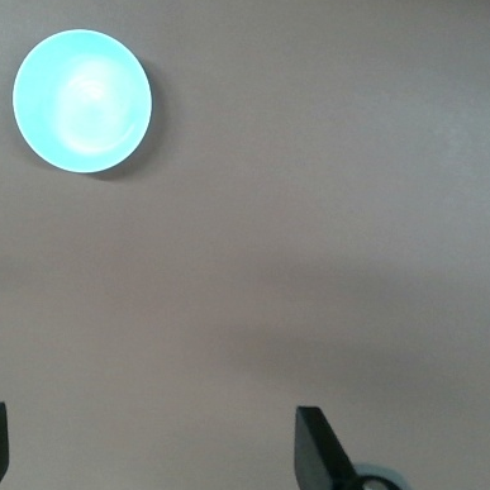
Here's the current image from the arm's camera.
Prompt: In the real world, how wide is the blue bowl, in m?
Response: The span of the blue bowl from edge to edge is 0.12 meters.

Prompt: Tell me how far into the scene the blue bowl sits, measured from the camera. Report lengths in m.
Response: In this image, the depth of the blue bowl is roughly 0.46 meters.

